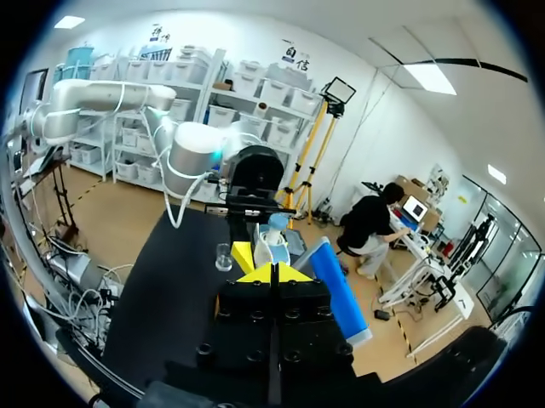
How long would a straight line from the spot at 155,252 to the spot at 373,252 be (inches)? Approximately 73.2 inches.
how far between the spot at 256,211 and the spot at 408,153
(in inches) Around 138.9 inches, point to point.
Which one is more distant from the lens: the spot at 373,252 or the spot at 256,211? The farther one is the spot at 373,252.
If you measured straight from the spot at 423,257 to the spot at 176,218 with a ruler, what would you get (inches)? My estimate is 76.3 inches.
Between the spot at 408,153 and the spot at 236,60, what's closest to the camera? The spot at 236,60, I think.
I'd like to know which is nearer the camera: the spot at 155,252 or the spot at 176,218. The spot at 155,252, it seems.
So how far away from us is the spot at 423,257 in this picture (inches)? About 46.7 inches.
